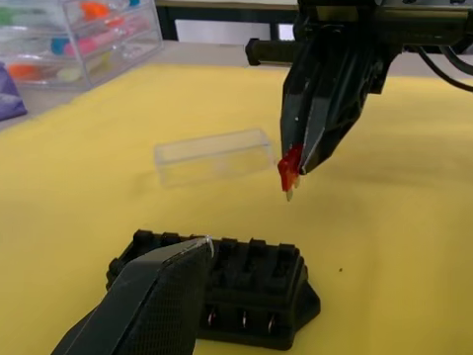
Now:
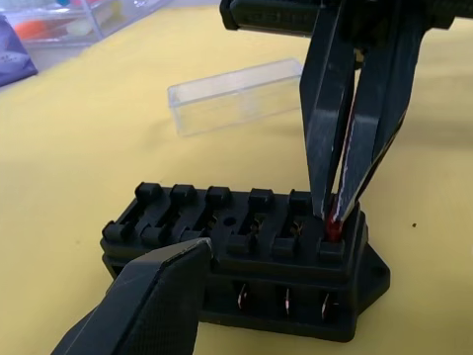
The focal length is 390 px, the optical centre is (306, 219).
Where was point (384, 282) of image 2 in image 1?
[316, 308]
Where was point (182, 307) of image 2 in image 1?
on the gripper
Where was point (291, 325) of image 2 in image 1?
[246, 338]
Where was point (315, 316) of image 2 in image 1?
[264, 331]
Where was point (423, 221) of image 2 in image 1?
[348, 266]
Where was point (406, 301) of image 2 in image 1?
[330, 324]
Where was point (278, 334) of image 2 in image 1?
[236, 345]
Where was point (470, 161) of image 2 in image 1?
[390, 222]
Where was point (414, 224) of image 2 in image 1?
[340, 269]
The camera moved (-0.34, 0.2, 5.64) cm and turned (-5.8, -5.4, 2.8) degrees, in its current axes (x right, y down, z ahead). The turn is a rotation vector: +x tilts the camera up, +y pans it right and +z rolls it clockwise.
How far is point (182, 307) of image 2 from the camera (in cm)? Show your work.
Same point in image 1: it moves with the camera, so can't triangulate
Depth: about 8.1 cm
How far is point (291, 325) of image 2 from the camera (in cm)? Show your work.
Same point in image 1: (246, 338)
Lens distortion: small
Corrected for the turn = (246, 338) rotated by (5.8, 5.4, -2.8) degrees = (289, 297)
Parallax in y = 297 - 325 = -28 px
Pixels from centre = 297 - 219 = 78 px
Depth = (focal length * move down - pixels from centre * move ahead) / parallax = (390 * 0.2 - 78 * 5.64) / (-28) = (78 - 439.92) / (-28) = -361.92 / (-28) = 12.9 cm
